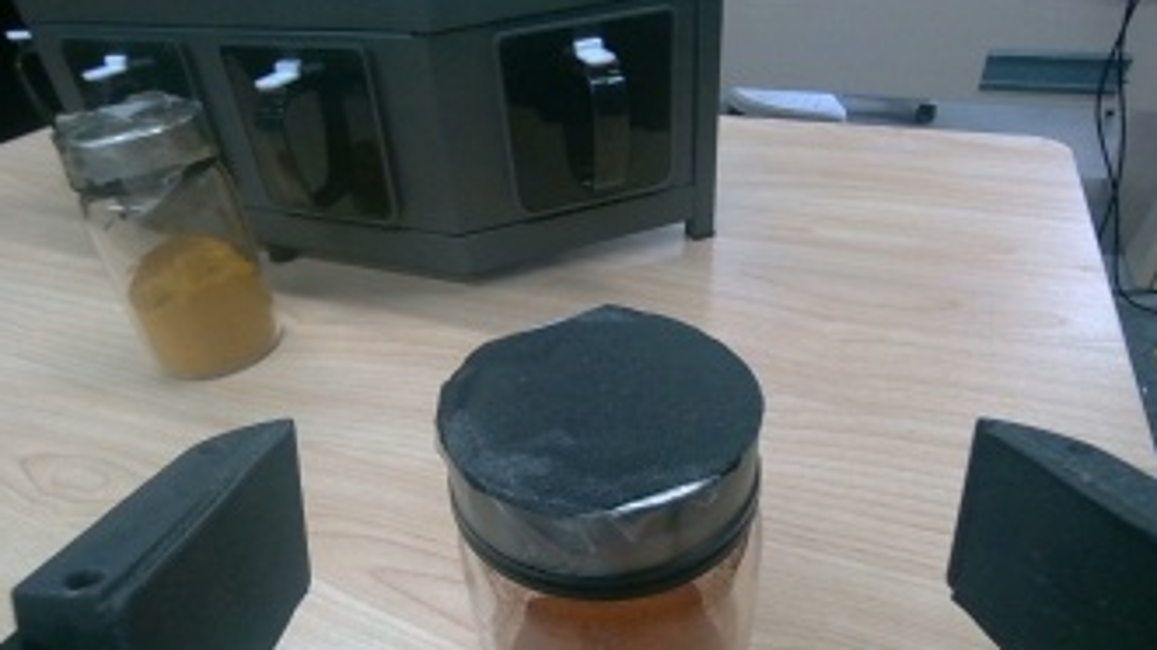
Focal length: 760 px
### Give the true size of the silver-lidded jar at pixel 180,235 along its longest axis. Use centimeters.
approximately 11.1 cm

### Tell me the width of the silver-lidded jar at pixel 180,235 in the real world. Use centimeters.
approximately 5.5 cm

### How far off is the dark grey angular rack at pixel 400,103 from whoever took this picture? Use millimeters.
approximately 325 mm

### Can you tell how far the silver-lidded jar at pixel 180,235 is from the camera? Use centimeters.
approximately 28.9 cm

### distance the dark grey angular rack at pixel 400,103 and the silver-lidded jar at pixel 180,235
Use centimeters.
approximately 10.6 cm

